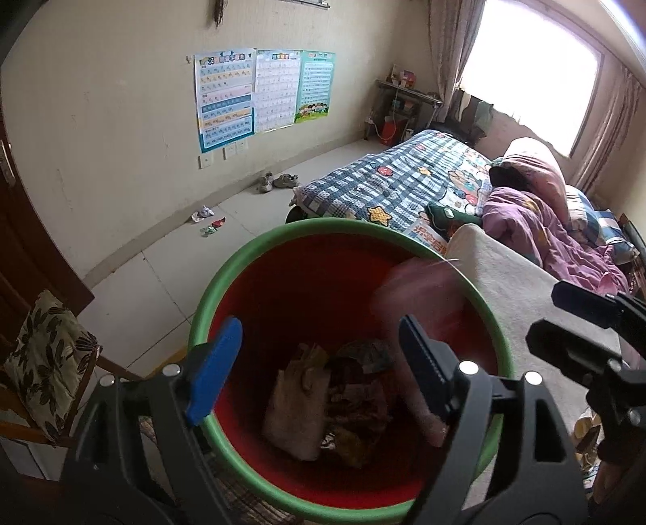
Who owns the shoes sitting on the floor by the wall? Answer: I can't tell from the photo who owns the shoes.
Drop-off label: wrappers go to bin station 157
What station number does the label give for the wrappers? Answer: The label gives station 157 for the wrappers.
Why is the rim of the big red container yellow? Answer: The rim of the big red container is actually green, not yellow.
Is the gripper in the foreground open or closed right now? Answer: The gripper is open, with its jaws spread wide apart.
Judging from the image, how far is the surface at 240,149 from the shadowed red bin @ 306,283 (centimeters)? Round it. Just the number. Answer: 143
